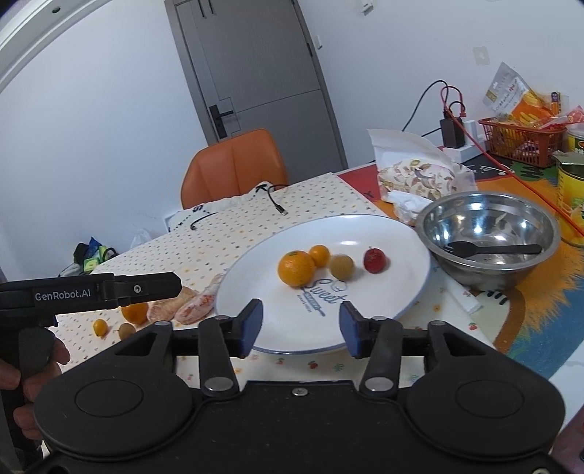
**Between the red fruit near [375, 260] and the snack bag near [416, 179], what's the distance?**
Approximately 16.3 centimeters

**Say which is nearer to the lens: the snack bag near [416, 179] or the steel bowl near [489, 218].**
The steel bowl

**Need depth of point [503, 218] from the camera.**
Approximately 23.0 centimeters

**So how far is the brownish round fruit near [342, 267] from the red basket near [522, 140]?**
Approximately 49.7 centimeters

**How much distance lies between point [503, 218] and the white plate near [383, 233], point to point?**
Approximately 13.8 centimeters

